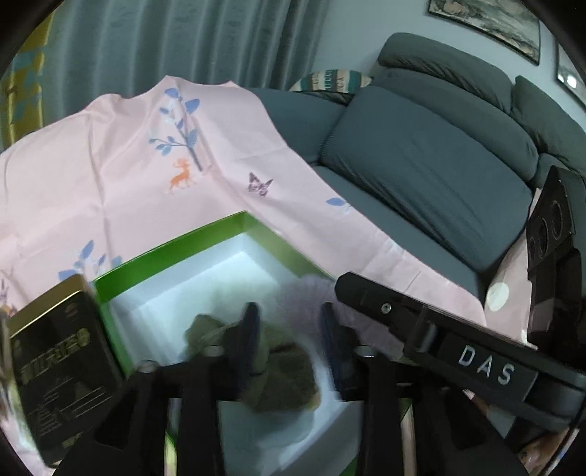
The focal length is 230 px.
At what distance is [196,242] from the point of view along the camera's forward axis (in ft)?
0.80

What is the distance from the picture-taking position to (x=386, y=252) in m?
0.41

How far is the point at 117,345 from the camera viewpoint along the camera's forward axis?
0.13m

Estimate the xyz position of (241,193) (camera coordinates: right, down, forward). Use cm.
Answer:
(-9.5, -10.9, 42.3)

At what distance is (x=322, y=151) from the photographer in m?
0.71

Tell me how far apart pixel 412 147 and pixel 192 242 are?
1.982 feet

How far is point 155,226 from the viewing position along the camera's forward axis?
0.32 m

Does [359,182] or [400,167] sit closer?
[400,167]

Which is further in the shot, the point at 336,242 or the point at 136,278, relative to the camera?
the point at 336,242

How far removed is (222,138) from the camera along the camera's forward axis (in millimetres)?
428

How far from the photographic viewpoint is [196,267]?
10.40 inches

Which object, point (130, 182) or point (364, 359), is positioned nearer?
point (364, 359)

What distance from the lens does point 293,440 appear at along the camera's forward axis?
10.8 cm

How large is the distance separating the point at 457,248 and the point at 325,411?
0.54 meters

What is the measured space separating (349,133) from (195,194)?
1.653 feet

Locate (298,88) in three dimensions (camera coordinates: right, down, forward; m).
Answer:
(0.032, -0.661, 0.757)

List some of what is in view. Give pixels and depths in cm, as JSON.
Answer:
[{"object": "pink sheet", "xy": [110, 175], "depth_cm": 33.2}, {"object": "lilac dotted cloth", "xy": [304, 293], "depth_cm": 18.1}, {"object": "grey sofa", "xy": [439, 153], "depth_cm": 48.9}, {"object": "green box", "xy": [172, 252], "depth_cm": 22.3}]

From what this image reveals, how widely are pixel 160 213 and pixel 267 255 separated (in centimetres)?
22.2
